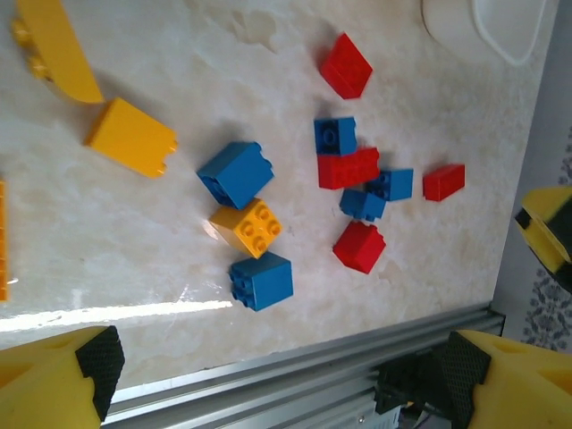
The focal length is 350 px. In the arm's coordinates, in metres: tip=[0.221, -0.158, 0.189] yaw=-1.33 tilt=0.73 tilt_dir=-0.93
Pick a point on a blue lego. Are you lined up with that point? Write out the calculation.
Blue lego: pixel (239, 172)
Where the gripper would land if it went straight down: (111, 228)
Offset right in the image ≈ 0.078 m
Offset up in the image ≈ 0.035 m
Image right, in the arm's axes = (cos(yaw), sin(yaw)) = (cos(-1.33), sin(-1.33)) = (0.238, -0.971)
Image up, in the arm's axes = (-sin(yaw), cos(yaw)) = (0.971, 0.238)
Move = offset right × image right + offset up × image up = 0.078 × (0.238, -0.971) + 0.035 × (0.971, 0.238) = (0.053, -0.067) m
Goal = tip + move = (0.221, -0.158) + (0.053, -0.067) = (0.274, -0.225) m
Length of the move = √(0.053² + (-0.067)²) = 0.085 m
Lined up (within 0.02 m)? 0.085 ≥ 0.02, so no
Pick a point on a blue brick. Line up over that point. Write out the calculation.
Blue brick: pixel (334, 133)
Where the gripper would land if it went straight down: (111, 228)
Offset right in the image ≈ 0.178 m
Offset up in the image ≈ 0.064 m
Image right, in the arm's axes = (cos(yaw), sin(yaw)) = (cos(-1.33), sin(-1.33)) = (0.238, -0.971)
Image up, in the arm's axes = (-sin(yaw), cos(yaw)) = (0.971, 0.238)
Move = offset right × image right + offset up × image up = 0.178 × (0.238, -0.971) + 0.064 × (0.971, 0.238) = (0.105, -0.158) m
Goal = tip + move = (0.221, -0.158) + (0.105, -0.158) = (0.326, -0.316) m
Length of the move = √(0.105² + (-0.158)²) = 0.190 m
Lined up before moving (within 0.02 m)? 0.190 ≥ 0.02, so no
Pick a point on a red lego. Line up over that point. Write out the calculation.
Red lego: pixel (346, 71)
Where the gripper would land if it went straight down: (111, 228)
Offset right in the image ≈ 0.192 m
Offset up in the image ≈ 0.118 m
Image right, in the arm's axes = (cos(yaw), sin(yaw)) = (cos(-1.33), sin(-1.33)) = (0.238, -0.971)
Image up, in the arm's axes = (-sin(yaw), cos(yaw)) = (0.971, 0.238)
Move = offset right × image right + offset up × image up = 0.192 × (0.238, -0.971) + 0.118 × (0.971, 0.238) = (0.160, -0.158) m
Goal = tip + move = (0.221, -0.158) + (0.160, -0.158) = (0.381, -0.316) m
Length of the move = √(0.160² + (-0.158)²) = 0.225 m
Lined up before moving (within 0.02 m)? 0.225 ≥ 0.02, so no
